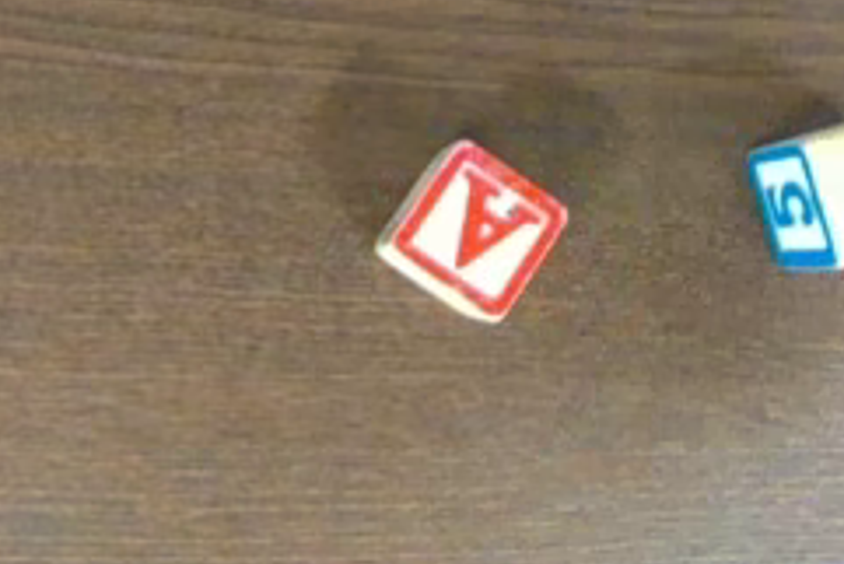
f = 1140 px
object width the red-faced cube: 31 mm
